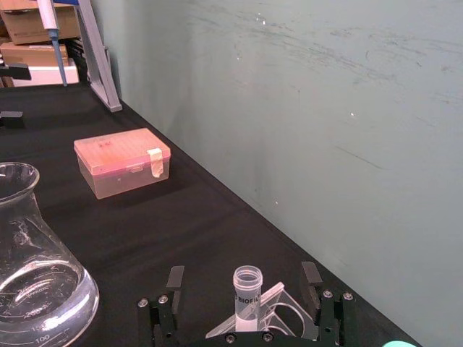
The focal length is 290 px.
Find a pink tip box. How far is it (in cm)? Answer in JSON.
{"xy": [124, 163], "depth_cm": 38.4}
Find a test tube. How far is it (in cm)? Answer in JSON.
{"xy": [247, 290], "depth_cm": 17.2}
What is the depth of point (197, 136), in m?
1.12
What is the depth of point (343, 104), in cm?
63.0
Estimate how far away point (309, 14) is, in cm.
62.9
